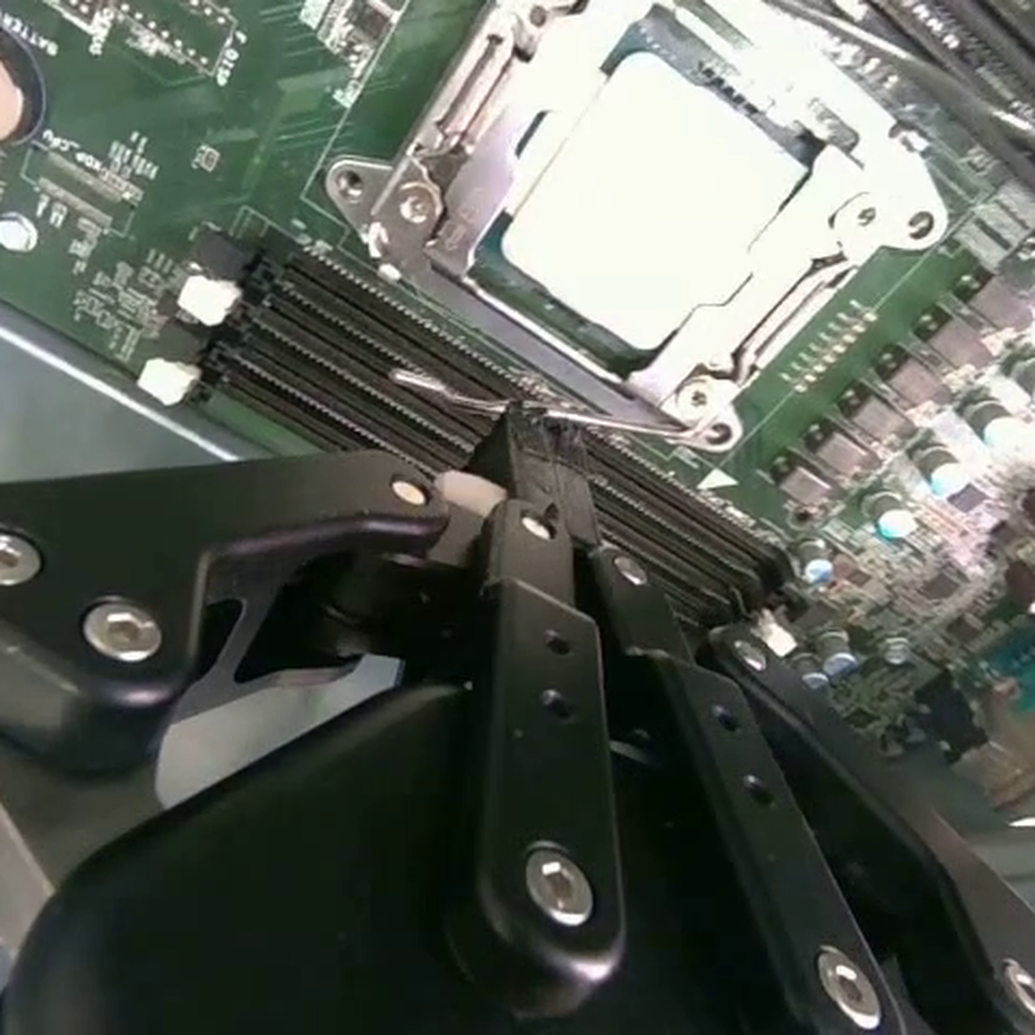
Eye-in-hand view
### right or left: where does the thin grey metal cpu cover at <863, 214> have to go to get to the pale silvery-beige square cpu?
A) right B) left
B

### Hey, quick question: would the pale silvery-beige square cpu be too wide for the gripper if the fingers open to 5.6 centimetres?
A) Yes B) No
B

